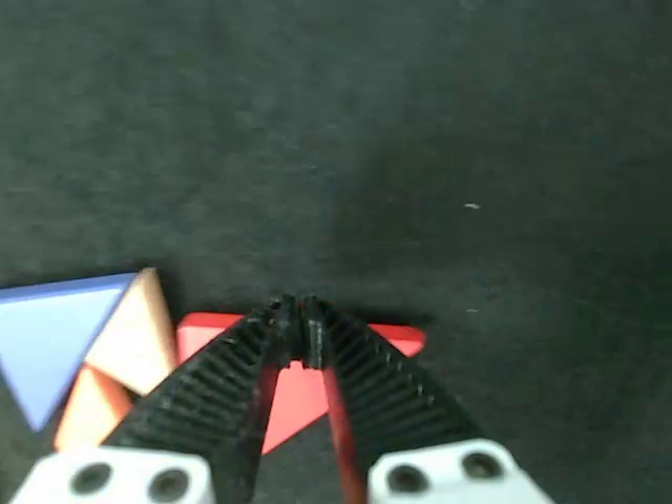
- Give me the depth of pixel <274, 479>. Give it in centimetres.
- 16.5 centimetres
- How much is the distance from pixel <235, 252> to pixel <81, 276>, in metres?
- 0.045 metres
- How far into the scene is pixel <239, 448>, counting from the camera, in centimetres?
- 8.4 centimetres
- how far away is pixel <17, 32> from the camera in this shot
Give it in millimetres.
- 110 millimetres
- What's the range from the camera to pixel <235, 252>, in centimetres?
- 13.1 centimetres
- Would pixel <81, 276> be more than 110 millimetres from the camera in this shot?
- yes
